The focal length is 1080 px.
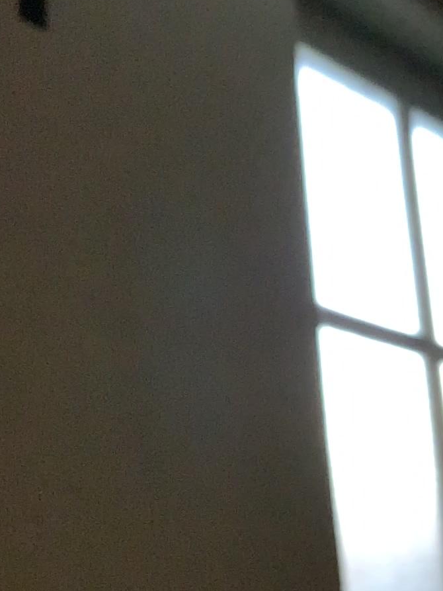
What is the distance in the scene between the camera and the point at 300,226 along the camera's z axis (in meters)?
2.54

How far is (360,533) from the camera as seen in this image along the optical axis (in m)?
2.87

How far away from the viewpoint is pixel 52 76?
2099 mm

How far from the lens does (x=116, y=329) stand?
203 centimetres

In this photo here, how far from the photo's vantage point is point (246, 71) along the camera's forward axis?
2553 millimetres

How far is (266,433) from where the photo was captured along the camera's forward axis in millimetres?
2239

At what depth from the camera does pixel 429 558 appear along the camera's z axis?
9.86 feet

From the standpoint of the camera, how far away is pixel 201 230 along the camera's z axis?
2278 mm

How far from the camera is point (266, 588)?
211 centimetres

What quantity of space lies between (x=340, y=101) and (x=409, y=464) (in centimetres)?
113

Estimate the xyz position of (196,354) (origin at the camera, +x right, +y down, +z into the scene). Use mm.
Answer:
(-50, 118, 2163)

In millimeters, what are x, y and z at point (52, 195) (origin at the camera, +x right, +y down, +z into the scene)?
(-309, -182, 2010)

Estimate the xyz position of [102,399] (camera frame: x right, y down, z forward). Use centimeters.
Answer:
(-21, 19, 196)
